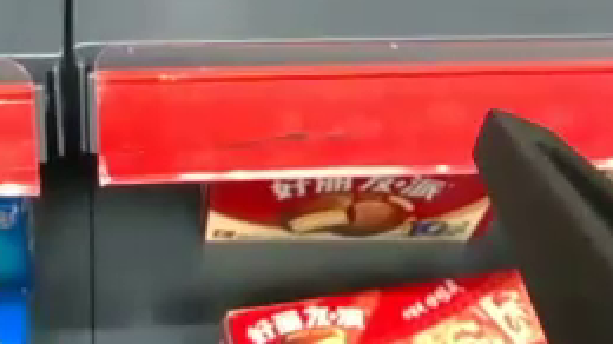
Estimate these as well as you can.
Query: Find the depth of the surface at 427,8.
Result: 278 millimeters
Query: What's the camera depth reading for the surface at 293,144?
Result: 266 millimeters
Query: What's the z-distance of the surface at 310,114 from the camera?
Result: 262 millimeters
